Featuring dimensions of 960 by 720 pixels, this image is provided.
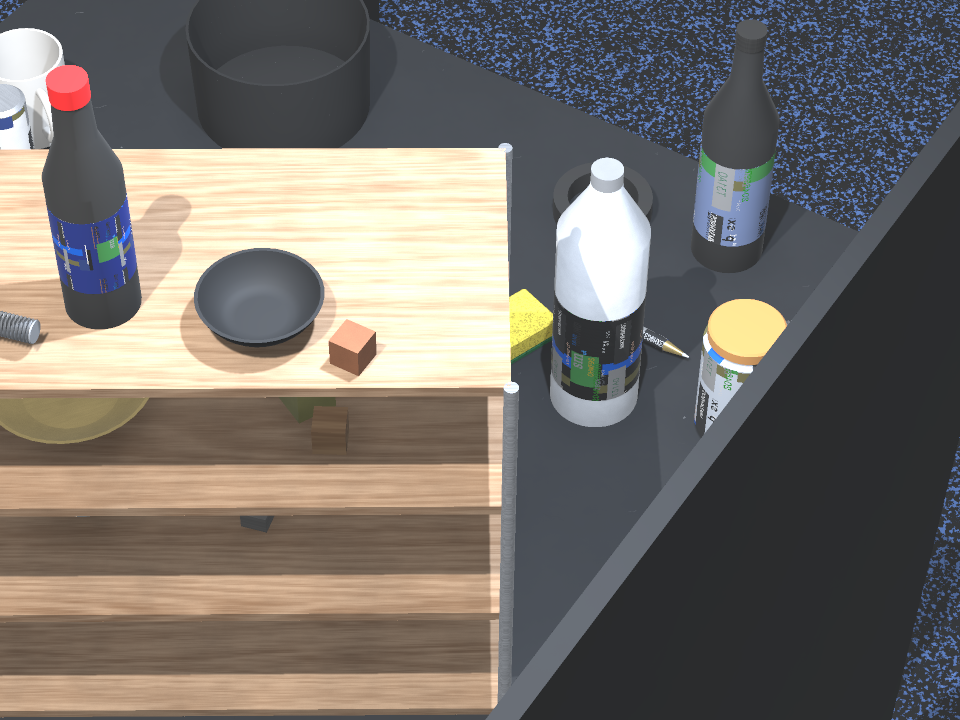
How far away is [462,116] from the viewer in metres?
2.68

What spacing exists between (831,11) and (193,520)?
96.27 inches

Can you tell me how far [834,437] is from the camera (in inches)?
85.22

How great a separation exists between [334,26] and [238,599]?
34.74 inches

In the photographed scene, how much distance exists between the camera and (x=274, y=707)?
2.14 metres

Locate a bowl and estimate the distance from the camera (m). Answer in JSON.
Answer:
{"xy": [259, 296], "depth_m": 1.873}

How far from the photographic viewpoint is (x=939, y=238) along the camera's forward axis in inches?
86.31

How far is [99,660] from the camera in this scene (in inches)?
85.63

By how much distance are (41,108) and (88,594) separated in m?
0.74

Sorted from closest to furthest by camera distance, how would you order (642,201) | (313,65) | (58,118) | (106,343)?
(58,118)
(106,343)
(642,201)
(313,65)

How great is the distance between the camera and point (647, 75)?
413.6 cm

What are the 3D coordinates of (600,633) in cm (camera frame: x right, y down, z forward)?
(8.9, 20.3, 177.6)

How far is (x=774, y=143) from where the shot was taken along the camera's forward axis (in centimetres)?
240.5

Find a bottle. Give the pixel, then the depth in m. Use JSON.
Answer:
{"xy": [736, 161], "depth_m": 2.397}

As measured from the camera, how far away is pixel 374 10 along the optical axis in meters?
4.04

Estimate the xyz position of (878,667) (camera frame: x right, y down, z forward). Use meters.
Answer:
(0.478, 0.369, 2.875)

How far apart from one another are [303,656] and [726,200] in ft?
2.14

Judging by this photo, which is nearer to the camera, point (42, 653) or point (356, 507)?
point (356, 507)

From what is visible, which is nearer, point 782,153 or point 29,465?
point 29,465
